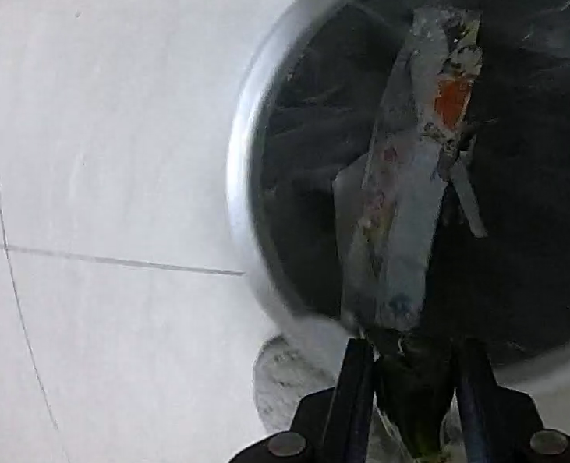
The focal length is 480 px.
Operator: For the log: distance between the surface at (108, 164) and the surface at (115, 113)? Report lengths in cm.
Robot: About 5.8 cm.
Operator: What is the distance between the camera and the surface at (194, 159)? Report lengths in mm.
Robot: About 497 mm.
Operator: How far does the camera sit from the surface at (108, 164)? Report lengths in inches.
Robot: It's about 20.2 in away.
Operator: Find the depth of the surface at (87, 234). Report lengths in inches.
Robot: The surface at (87, 234) sits about 21.5 in away.
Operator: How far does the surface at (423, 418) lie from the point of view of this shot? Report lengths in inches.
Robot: The camera is 4.2 in from the surface at (423, 418).
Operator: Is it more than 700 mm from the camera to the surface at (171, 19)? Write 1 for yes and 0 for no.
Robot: 0
